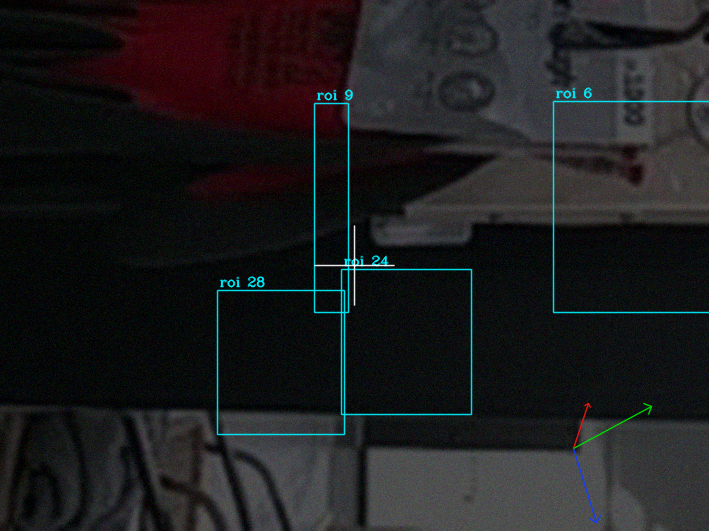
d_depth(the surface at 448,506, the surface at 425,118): 360.0 centimetres.
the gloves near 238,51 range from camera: 29.2 centimetres.
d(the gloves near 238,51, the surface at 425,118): 6.2 centimetres.
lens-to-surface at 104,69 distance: 28.8 centimetres.
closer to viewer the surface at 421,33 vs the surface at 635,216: The surface at 421,33.
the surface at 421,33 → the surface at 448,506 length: 374.7 centimetres.
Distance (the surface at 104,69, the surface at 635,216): 20.8 centimetres.
